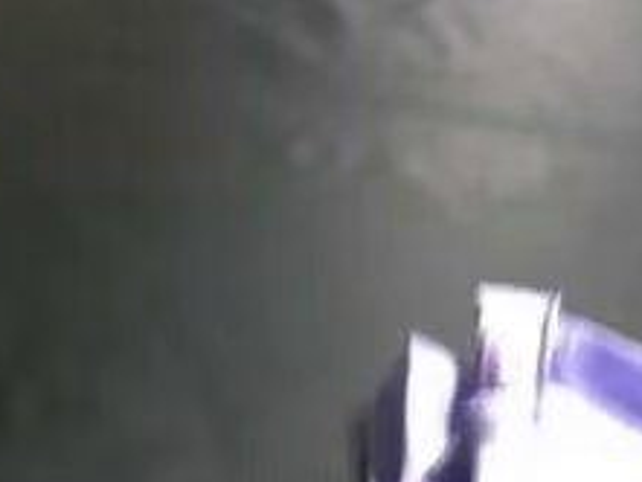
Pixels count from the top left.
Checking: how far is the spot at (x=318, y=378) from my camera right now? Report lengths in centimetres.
27.5 cm.

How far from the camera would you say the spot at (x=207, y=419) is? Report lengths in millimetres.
259 mm.

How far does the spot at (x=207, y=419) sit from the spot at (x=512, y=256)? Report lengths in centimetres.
12.9 cm.

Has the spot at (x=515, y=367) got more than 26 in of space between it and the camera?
No.

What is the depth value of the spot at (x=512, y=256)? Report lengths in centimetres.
33.1 cm.

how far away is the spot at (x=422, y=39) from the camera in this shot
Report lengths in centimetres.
44.8 cm.

